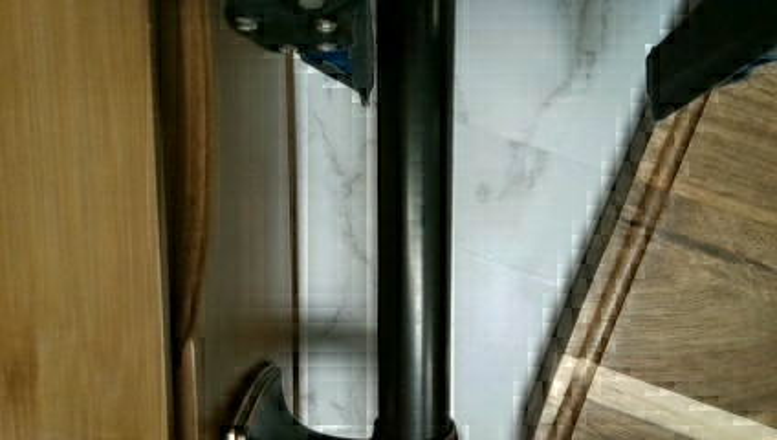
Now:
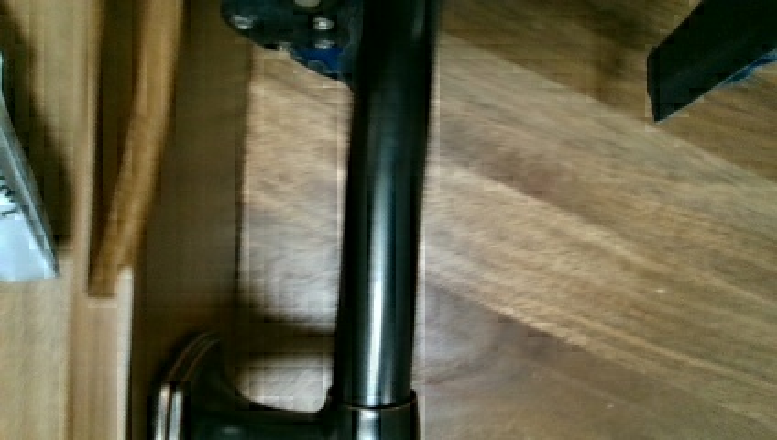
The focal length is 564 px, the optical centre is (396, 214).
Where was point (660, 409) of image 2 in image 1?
out of view
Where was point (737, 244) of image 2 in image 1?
out of view
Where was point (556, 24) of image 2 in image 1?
out of view
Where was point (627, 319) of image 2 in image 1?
out of view
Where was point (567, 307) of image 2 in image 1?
out of view
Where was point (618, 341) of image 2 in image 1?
out of view
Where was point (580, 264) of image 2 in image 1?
out of view
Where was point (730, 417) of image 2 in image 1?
out of view
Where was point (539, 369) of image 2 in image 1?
out of view
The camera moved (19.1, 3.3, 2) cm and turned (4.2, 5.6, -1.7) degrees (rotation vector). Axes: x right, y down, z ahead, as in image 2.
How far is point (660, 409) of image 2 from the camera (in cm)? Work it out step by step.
Same point in image 1: out of view, so can't triangulate
Estimated depth ~ 21.8 cm
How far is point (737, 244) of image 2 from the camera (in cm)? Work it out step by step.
Same point in image 1: out of view, so can't triangulate
Estimated depth ~ 21.8 cm
